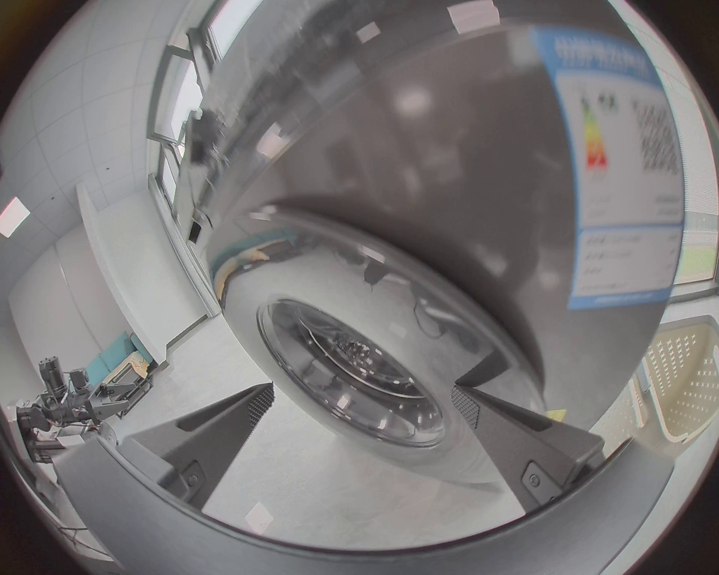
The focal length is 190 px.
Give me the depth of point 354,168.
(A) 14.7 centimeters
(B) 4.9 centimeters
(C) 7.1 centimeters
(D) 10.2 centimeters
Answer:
(C) 7.1 centimeters
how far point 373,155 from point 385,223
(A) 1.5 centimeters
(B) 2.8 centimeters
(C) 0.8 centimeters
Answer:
(B) 2.8 centimeters
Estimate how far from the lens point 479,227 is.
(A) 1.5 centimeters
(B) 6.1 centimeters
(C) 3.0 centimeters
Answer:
(B) 6.1 centimeters
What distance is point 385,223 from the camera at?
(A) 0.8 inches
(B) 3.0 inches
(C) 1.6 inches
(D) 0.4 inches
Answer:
(B) 3.0 inches
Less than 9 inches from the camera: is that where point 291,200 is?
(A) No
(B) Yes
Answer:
(B) Yes
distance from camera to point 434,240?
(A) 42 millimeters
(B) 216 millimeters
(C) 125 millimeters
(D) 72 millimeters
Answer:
(D) 72 millimeters
